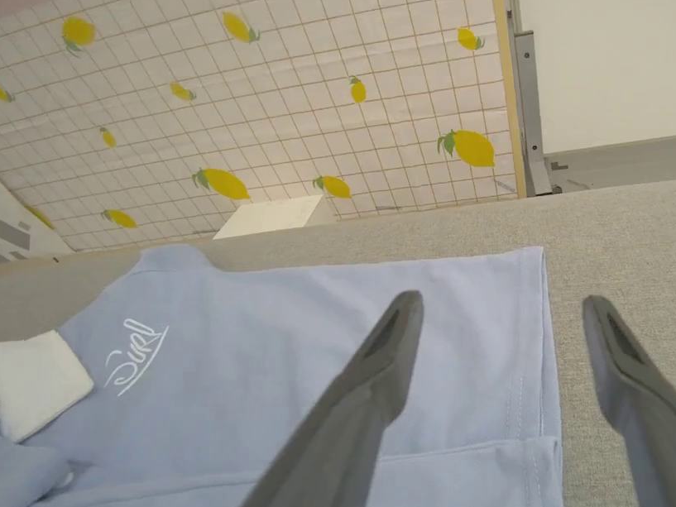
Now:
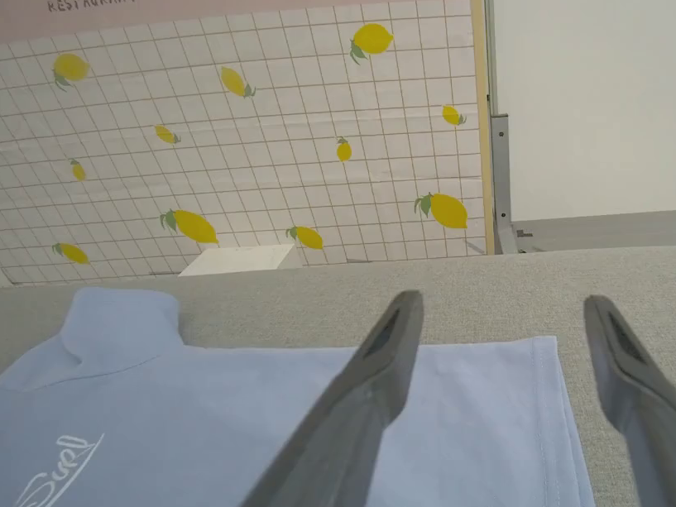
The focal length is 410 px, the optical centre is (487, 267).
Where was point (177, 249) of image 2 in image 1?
[214, 207]
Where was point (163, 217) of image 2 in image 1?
[195, 176]
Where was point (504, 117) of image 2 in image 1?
[529, 35]
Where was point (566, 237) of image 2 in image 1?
[605, 167]
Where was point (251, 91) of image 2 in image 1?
[255, 35]
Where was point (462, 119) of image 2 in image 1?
[480, 42]
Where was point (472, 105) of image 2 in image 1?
[489, 24]
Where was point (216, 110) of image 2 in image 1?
[224, 60]
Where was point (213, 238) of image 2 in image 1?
[245, 194]
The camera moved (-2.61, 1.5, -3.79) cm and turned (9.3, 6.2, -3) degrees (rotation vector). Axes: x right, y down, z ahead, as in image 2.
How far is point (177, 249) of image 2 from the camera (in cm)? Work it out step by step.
Same point in image 1: (214, 207)
Lens distortion: too large to triangulate
Estimated depth ~ 98.1 cm
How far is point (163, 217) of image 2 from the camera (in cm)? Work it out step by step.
Same point in image 1: (195, 176)
Lens distortion: too large to triangulate
Estimated depth ~ 93.2 cm
